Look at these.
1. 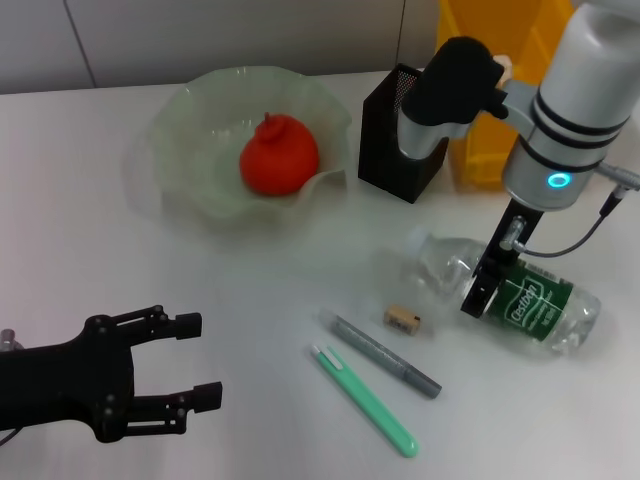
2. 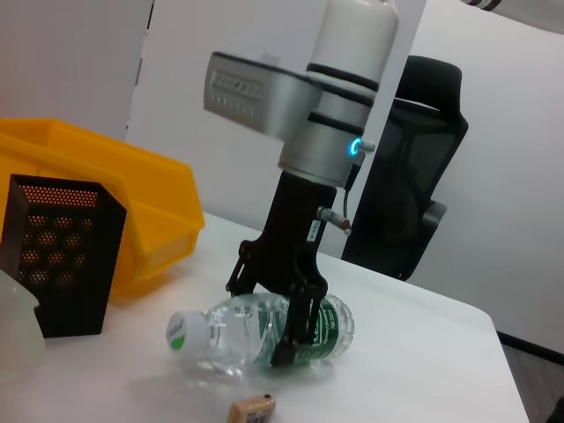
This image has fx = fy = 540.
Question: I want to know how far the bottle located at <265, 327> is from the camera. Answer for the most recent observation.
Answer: Somewhere near 0.43 m.

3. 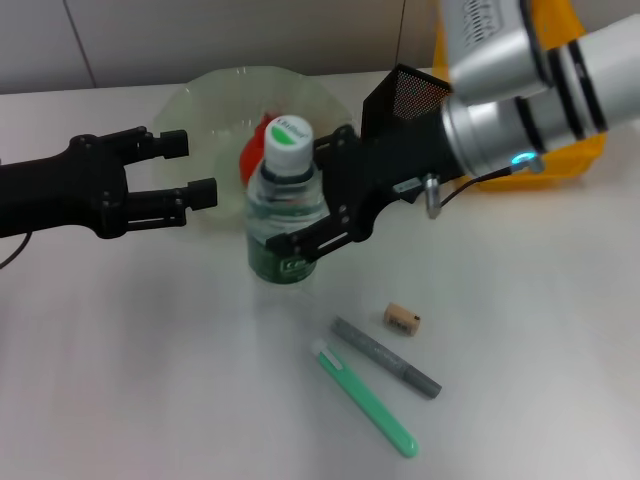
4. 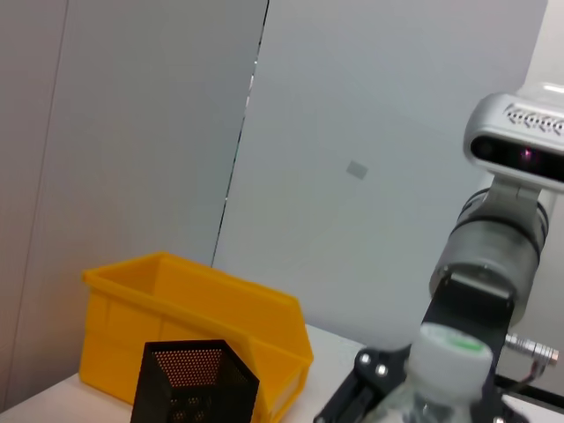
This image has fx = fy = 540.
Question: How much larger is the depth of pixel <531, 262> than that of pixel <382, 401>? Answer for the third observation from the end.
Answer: It's 2.10 m deeper.

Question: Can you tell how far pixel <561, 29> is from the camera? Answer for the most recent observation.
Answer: That's 2.25 m.

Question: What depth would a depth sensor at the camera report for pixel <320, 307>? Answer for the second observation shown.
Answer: Close to 0.47 m.

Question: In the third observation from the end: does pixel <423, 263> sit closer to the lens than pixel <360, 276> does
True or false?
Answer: False.

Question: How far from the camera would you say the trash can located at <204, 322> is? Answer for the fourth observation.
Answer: Roughly 0.48 m.

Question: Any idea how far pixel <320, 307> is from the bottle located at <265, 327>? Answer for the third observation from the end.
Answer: 0.06 m

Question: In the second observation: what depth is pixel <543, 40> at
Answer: It's 2.33 m away.

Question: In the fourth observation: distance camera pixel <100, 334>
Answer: Close to 0.53 m.

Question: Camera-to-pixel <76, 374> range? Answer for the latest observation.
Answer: Estimated at 0.57 m.

